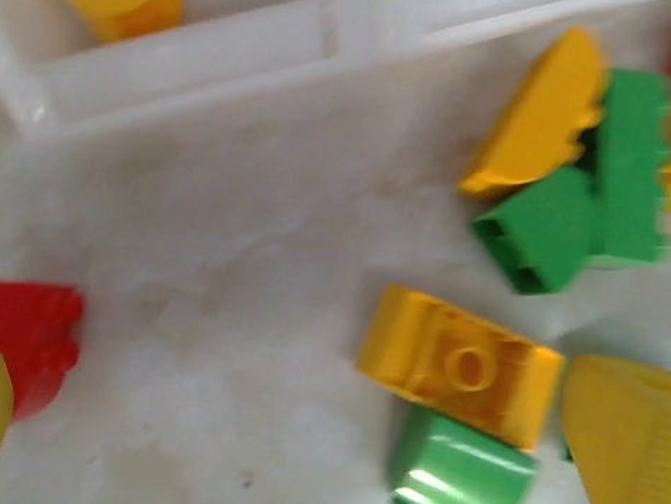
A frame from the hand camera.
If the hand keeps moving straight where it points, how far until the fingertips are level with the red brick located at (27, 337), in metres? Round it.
The red brick located at (27, 337) lies ahead of the gripper tips, along the gripper axis, by 0.06m.
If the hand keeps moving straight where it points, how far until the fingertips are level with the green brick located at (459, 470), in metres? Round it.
The green brick located at (459, 470) lies ahead of the gripper tips, along the gripper axis, by 0.04m.
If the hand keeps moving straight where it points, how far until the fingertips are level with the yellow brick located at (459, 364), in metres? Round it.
The yellow brick located at (459, 364) lies ahead of the gripper tips, along the gripper axis, by 0.06m.
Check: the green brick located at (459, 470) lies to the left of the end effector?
no
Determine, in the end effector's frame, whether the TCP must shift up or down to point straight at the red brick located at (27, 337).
In the gripper's frame, pointing straight at the red brick located at (27, 337) requires the gripper to move down.
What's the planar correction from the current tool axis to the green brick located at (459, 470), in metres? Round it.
The sideways and vertical offset from the gripper's axis to the green brick located at (459, 470) is 0.05m to the right and 0.07m down.
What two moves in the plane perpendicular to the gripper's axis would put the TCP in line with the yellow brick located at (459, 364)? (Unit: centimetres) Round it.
In the gripper's frame, pointing the fingers straight at the yellow brick located at (459, 364) calls for a shift of 6cm to the right and 6cm down.
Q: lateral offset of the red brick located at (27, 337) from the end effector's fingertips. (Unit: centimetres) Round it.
The lateral offset of the red brick located at (27, 337) from the gripper fingertips is 8cm to the left.
